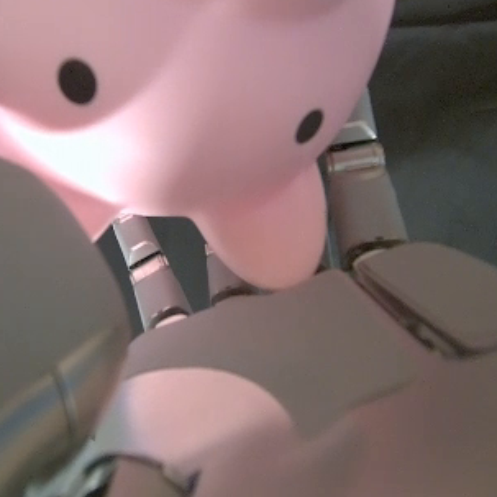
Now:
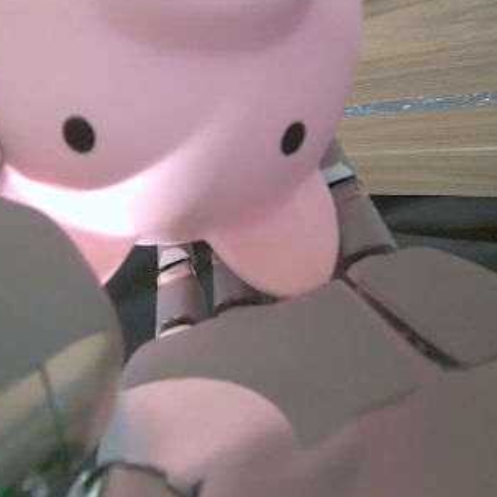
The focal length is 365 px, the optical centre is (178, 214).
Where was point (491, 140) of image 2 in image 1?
out of view
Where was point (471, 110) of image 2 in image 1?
out of view
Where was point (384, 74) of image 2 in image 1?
out of view
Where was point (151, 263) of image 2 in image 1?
hidden
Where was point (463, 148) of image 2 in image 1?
out of view
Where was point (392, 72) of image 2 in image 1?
out of view
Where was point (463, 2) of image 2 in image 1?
out of view
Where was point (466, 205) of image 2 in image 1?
out of view
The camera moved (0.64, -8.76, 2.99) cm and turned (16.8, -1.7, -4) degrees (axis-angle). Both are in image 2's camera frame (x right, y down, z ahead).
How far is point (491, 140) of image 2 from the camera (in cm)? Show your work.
Match in image 1: out of view, so can't triangulate
Depth by eye: about 29.7 cm
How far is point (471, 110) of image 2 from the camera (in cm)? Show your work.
Match in image 1: out of view, so can't triangulate
Depth by eye: about 26.1 cm
